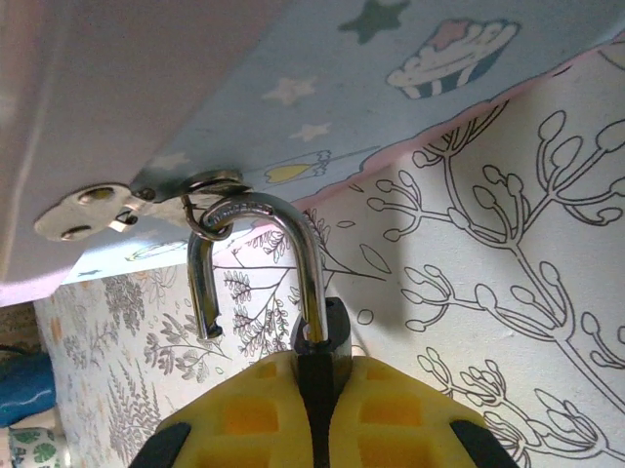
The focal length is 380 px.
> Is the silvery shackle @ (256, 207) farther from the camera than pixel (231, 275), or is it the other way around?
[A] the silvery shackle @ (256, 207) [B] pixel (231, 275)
[B] pixel (231, 275)
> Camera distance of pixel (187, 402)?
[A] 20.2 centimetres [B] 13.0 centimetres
[A] 20.2 centimetres
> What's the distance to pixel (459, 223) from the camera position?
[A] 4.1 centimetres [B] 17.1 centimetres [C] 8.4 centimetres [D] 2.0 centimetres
[C] 8.4 centimetres
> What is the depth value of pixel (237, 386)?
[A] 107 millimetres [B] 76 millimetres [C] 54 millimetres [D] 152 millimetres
[B] 76 millimetres
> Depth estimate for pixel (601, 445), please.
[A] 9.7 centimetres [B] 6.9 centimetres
[B] 6.9 centimetres
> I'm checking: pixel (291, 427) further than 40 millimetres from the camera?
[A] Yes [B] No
[A] Yes
